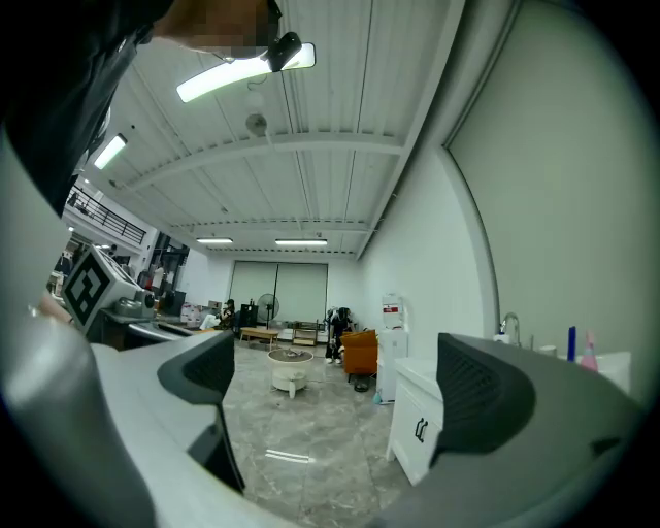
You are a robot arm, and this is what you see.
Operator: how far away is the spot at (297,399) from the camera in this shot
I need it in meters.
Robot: 1.347 m.
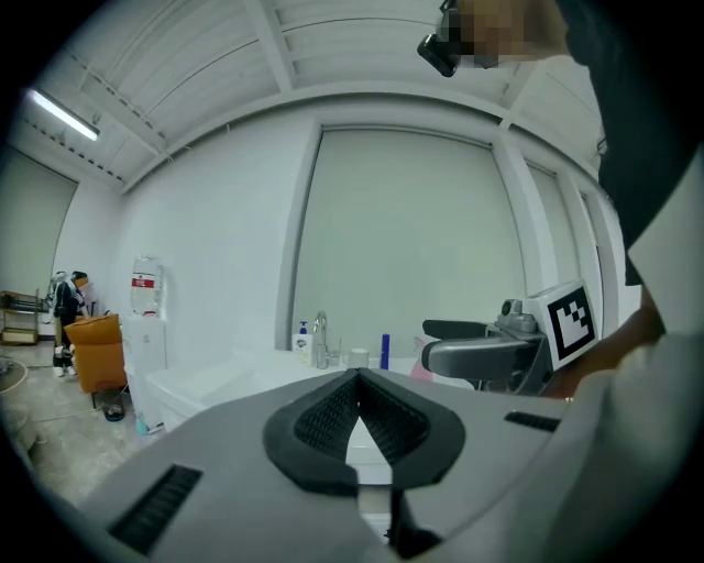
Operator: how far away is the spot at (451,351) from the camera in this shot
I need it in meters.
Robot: 0.104 m.
